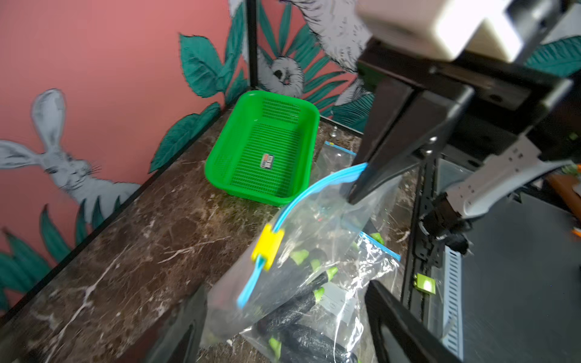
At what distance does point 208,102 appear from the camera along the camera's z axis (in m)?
0.738

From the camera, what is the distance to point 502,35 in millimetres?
92

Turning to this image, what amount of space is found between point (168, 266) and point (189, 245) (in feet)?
0.193

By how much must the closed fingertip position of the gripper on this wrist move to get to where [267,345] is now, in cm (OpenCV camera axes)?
(-3.5, 26.7, 31.3)

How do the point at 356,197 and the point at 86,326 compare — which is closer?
the point at 356,197

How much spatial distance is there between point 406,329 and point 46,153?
0.603 m

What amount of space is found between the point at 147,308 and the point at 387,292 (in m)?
0.522

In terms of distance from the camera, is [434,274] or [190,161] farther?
[190,161]

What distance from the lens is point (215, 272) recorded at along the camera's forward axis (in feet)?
1.556

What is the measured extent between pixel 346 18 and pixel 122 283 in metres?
0.867

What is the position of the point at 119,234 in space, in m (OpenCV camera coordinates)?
(-0.408, 0.136, 0.500)

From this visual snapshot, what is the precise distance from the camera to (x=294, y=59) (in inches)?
30.43

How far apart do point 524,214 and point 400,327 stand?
2.963 ft

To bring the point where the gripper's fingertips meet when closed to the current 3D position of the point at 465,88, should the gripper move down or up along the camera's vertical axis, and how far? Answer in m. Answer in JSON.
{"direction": "up", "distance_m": 0.092}

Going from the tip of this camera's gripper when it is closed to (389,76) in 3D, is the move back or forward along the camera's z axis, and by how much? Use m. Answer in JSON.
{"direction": "forward", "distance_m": 0.025}

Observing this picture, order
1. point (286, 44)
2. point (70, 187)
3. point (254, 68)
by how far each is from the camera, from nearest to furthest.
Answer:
point (70, 187)
point (286, 44)
point (254, 68)

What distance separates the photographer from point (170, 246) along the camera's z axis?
1.625ft

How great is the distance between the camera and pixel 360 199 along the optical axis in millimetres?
143

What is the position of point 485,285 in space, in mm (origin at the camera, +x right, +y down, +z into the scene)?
(500, 256, 506)

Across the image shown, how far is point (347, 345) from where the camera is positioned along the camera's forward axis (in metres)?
0.416

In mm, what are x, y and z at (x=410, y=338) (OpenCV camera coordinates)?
(39, 47, 63)

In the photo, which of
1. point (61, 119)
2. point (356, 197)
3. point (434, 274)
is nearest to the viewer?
point (356, 197)

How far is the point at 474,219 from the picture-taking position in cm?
44.6

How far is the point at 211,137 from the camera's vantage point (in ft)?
2.289

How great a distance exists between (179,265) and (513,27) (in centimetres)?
58.0

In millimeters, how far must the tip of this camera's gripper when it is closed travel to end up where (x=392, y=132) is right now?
101

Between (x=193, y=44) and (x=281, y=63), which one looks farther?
(x=281, y=63)
